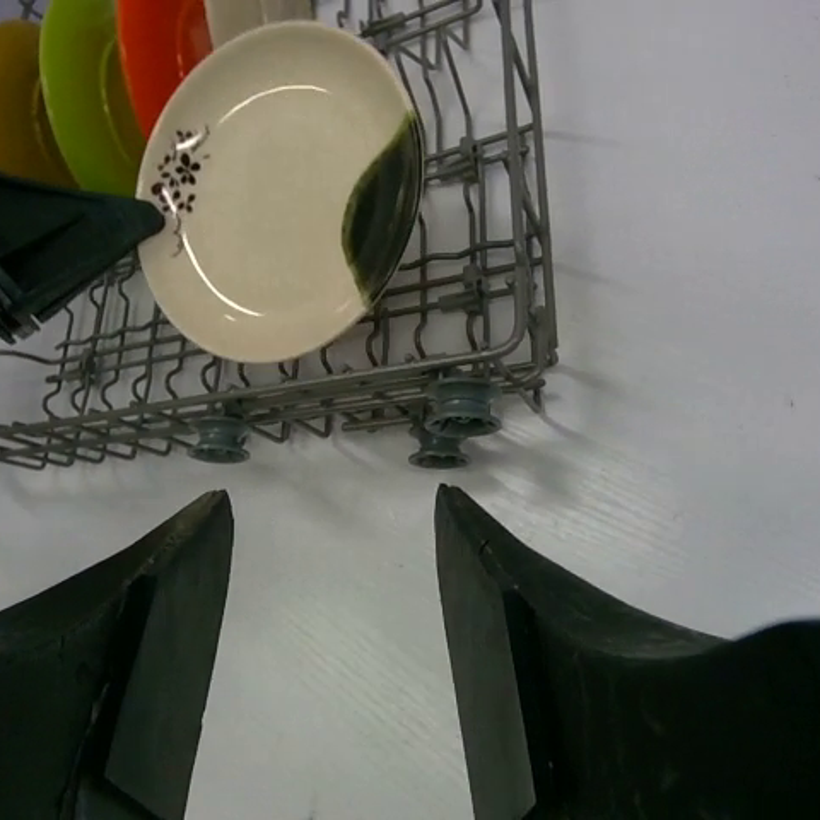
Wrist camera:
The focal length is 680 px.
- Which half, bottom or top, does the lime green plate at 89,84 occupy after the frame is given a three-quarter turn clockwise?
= bottom
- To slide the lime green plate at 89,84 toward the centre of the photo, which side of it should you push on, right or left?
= left
